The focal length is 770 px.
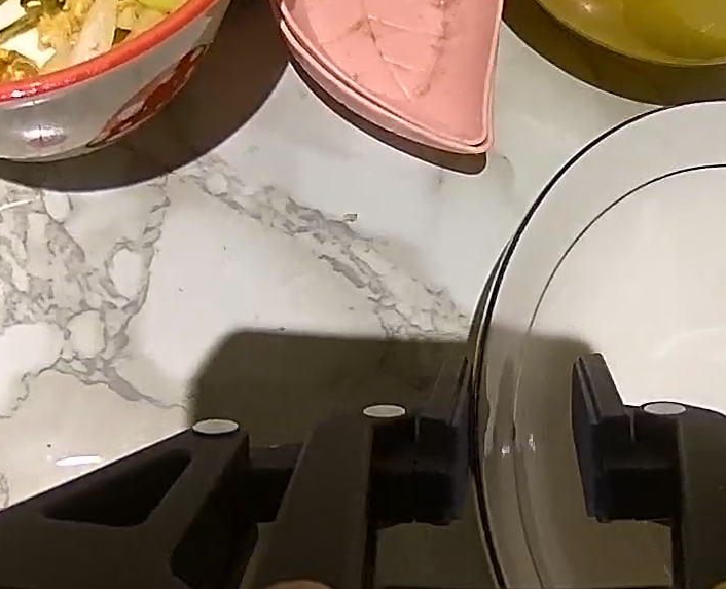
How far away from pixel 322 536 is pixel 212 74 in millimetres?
167

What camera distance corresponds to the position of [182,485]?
0.285 feet

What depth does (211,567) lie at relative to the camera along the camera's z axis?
0.267ft

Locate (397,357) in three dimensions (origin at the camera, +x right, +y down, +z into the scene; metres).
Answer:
(0.008, 0.016, 0.195)

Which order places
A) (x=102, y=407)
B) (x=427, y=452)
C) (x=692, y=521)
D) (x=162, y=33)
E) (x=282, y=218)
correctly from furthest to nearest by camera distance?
(x=282, y=218)
(x=102, y=407)
(x=162, y=33)
(x=427, y=452)
(x=692, y=521)

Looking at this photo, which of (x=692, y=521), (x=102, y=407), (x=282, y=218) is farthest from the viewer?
(x=282, y=218)

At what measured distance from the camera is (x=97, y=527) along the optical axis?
75 millimetres

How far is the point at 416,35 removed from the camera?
209mm

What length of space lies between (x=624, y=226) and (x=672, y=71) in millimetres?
91

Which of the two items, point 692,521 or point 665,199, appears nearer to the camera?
point 692,521

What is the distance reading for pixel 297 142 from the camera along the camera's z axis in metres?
0.211

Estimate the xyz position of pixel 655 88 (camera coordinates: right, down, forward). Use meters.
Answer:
(0.097, -0.068, 0.237)

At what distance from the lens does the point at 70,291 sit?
189mm

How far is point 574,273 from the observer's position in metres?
0.178

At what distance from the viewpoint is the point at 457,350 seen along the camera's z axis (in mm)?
198

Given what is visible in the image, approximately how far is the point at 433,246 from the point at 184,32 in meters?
0.090

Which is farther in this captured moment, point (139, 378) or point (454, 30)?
point (454, 30)

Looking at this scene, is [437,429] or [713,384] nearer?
[437,429]

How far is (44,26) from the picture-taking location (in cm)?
20.0

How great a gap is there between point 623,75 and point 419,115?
0.275 ft

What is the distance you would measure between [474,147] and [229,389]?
87 mm

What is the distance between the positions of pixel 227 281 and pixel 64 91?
0.232 feet

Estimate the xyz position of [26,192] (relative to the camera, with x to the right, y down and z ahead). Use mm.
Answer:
(-93, -24, 195)
